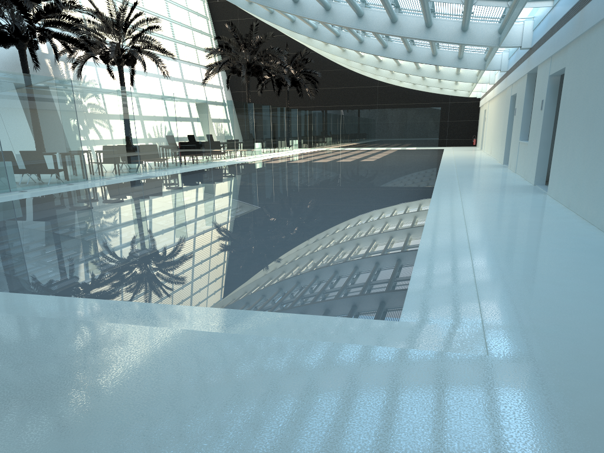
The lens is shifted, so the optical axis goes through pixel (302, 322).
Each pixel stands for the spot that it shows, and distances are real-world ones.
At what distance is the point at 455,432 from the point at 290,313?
187cm

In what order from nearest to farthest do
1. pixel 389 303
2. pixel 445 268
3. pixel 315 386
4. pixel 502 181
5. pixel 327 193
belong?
1. pixel 315 386
2. pixel 389 303
3. pixel 445 268
4. pixel 327 193
5. pixel 502 181

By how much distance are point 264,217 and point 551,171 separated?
18.9 feet

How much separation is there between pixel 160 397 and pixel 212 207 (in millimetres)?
7381

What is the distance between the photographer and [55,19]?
1877cm

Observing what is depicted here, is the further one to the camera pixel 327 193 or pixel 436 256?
pixel 327 193

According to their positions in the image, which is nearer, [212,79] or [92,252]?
[92,252]

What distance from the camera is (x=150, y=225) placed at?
7.68 meters

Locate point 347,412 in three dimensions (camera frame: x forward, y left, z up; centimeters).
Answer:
(241, -21, -42)

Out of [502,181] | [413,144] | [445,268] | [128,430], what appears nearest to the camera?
[128,430]

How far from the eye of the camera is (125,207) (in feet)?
31.7

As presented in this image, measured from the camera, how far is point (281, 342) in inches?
127

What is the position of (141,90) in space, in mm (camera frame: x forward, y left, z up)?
(16948, 5297, 7635)

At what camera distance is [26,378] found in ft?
9.17

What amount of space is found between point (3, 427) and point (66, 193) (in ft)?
36.6

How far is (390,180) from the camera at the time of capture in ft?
45.3

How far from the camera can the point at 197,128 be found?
2092cm

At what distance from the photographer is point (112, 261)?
554 cm

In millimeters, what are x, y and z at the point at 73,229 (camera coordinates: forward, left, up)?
(7501, 3334, 1357)

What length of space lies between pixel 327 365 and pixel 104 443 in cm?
124

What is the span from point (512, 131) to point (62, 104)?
14.4 meters

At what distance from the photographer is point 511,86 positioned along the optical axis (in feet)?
57.9

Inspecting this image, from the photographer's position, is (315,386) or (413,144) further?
(413,144)
